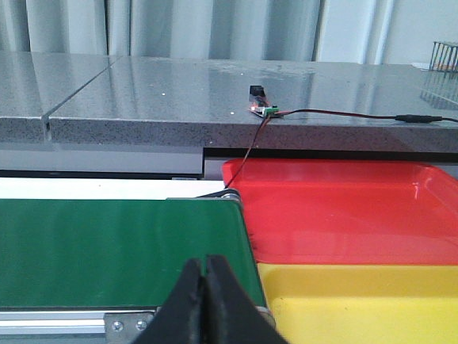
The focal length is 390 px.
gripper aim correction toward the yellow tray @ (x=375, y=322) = right by 0.15 m, down by 0.17 m
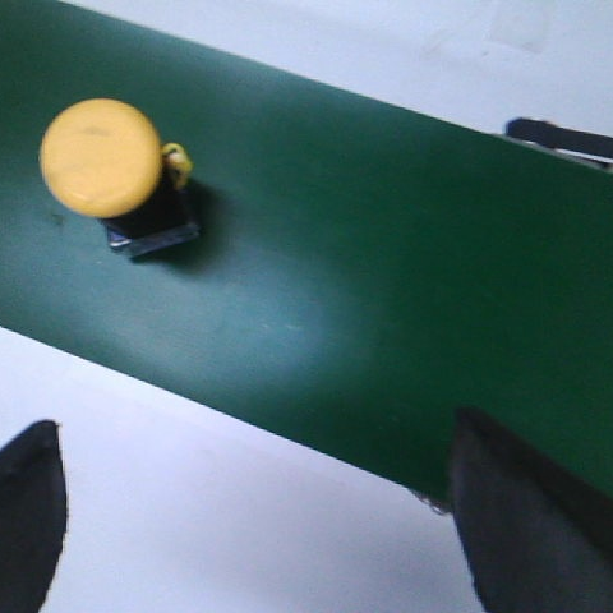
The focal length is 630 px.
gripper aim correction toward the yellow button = left by 0.05 m, up by 0.04 m
